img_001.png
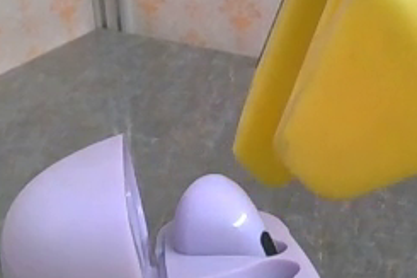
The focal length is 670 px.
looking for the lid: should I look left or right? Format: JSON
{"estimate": "left"}
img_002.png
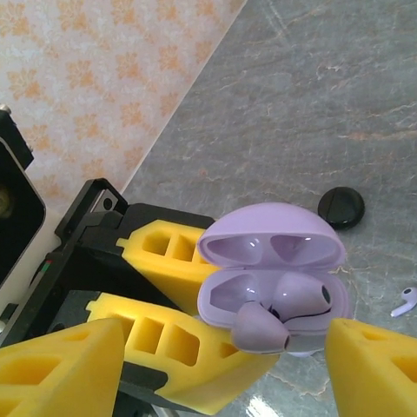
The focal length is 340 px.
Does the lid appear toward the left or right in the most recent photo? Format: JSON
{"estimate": "right"}
